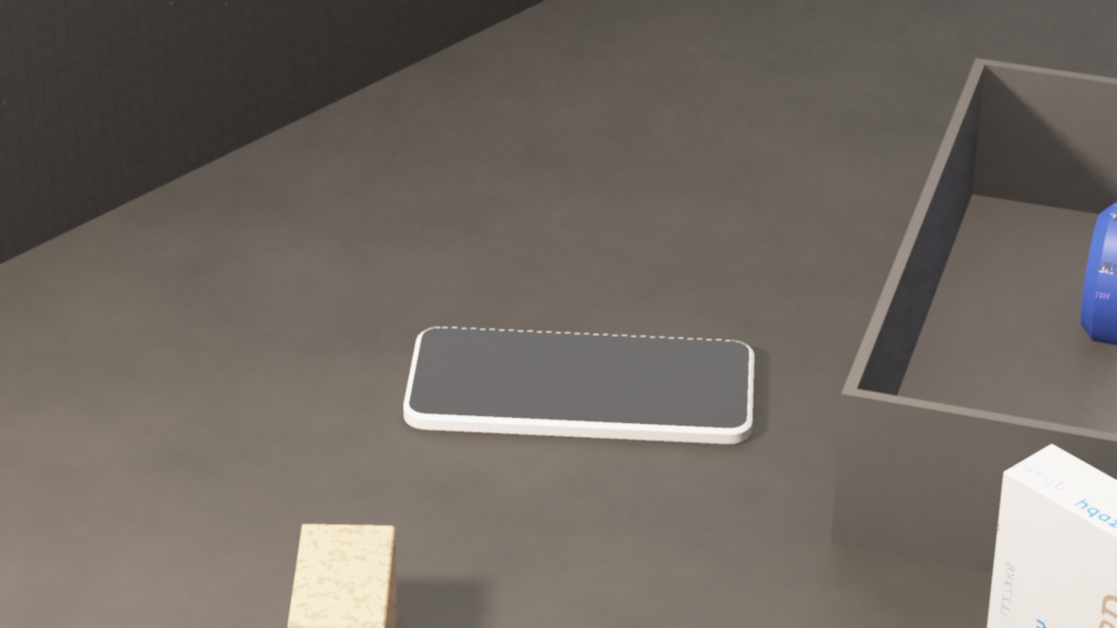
Prompt: How far away from the viewer does the phone at (581, 385) sit?
(A) 0.8 m (B) 0.3 m (C) 0.5 m (D) 1.4 m
Response: (D) 1.4 m

Prompt: Depth check: which is nearer the camera, the surface at (632, 154) or the surface at (1001, 453)?
(A) the surface at (1001, 453) (B) the surface at (632, 154)
Response: (A) the surface at (1001, 453)

Prompt: Is the surface at (497, 531) in excess of 0.63 m from the lens?
(A) Yes (B) No
Response: (A) Yes

Prompt: Between the surface at (119, 564) and the surface at (1102, 37), what's closest to the camera?
(A) the surface at (119, 564) (B) the surface at (1102, 37)
Response: (A) the surface at (119, 564)

